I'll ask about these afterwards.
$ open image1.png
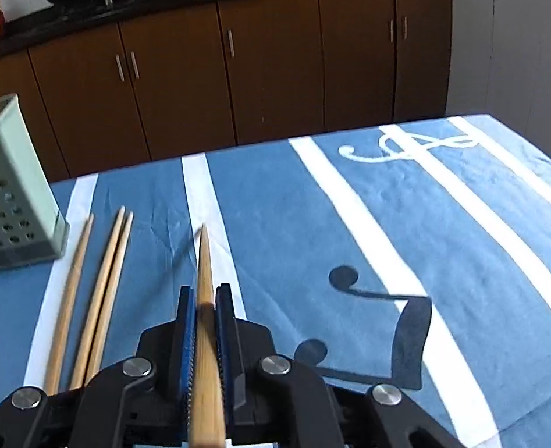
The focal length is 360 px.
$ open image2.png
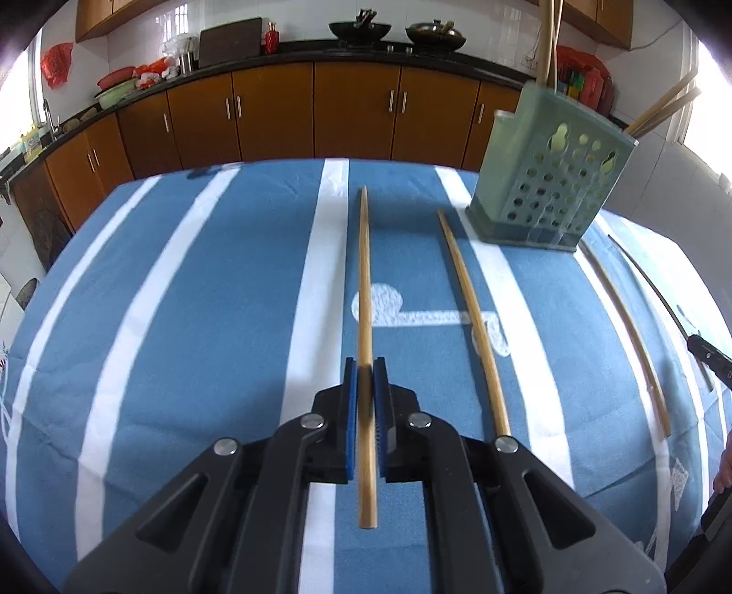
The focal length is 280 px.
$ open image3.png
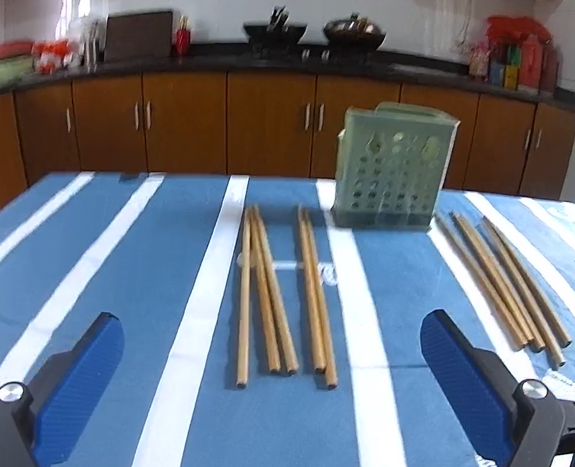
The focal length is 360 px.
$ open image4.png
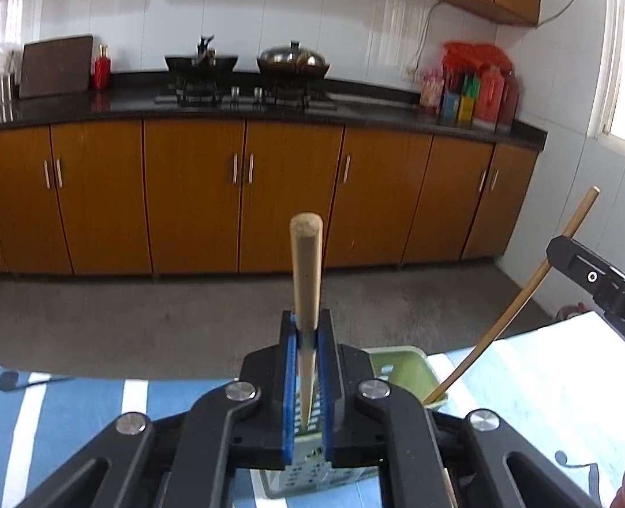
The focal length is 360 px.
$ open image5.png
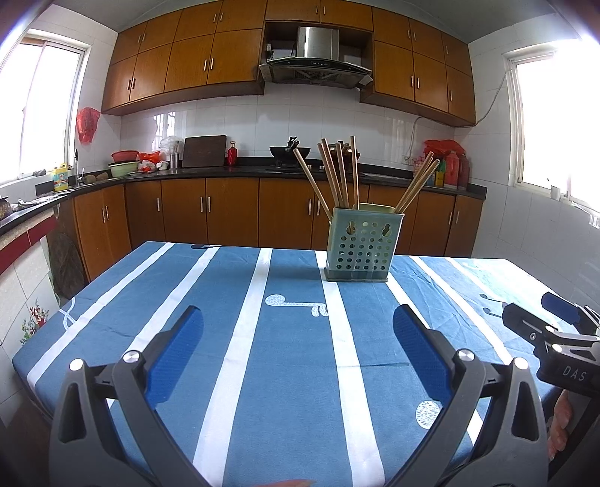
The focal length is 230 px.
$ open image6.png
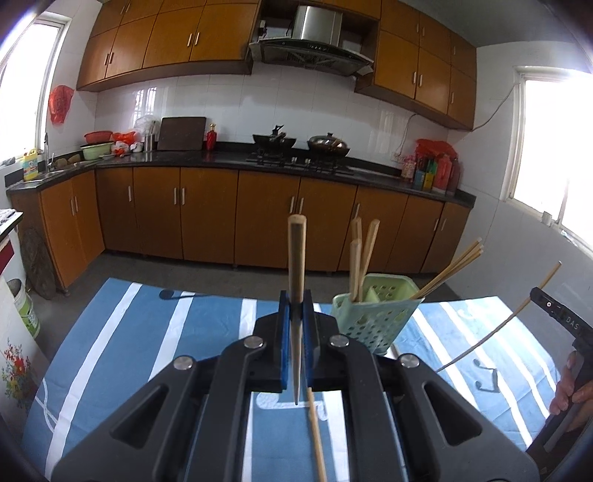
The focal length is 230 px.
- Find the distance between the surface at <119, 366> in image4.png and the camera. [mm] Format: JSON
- {"estimate_mm": 1038}
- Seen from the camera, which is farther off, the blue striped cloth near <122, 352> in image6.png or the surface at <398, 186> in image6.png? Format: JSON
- {"estimate": "surface at <398, 186> in image6.png"}
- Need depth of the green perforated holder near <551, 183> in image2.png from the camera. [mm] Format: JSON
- {"estimate_mm": 171}
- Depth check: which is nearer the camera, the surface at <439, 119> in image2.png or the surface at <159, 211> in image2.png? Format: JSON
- {"estimate": "surface at <159, 211> in image2.png"}
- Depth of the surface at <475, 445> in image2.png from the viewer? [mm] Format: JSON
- {"estimate_mm": 67}
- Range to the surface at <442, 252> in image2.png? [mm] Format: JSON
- {"estimate_mm": 207}
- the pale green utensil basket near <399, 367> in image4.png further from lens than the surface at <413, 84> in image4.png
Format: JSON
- {"estimate": false}
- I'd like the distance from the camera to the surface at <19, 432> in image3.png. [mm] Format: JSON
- {"estimate_mm": 49}
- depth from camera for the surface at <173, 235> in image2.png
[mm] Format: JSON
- {"estimate_mm": 203}
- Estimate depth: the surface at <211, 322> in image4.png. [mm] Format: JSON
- {"estimate_mm": 1302}
